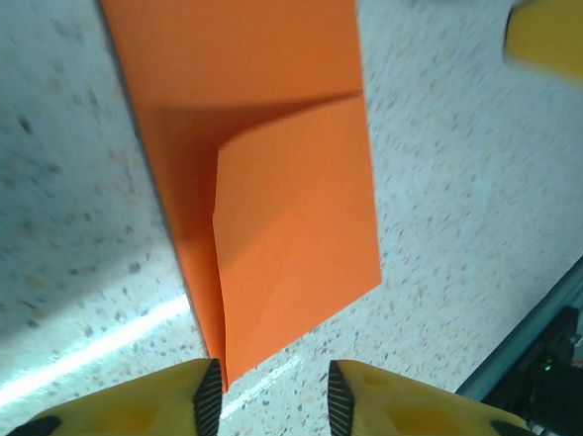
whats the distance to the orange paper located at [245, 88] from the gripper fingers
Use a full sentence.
The distance from the fingertips to the orange paper is 9.2 centimetres.

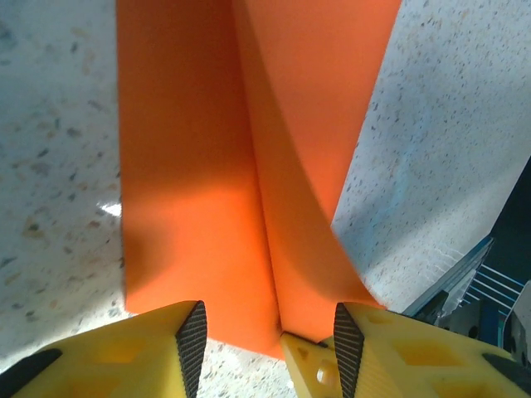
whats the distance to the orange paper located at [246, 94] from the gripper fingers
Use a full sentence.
The distance from the fingertips to the orange paper is 6.5 centimetres.

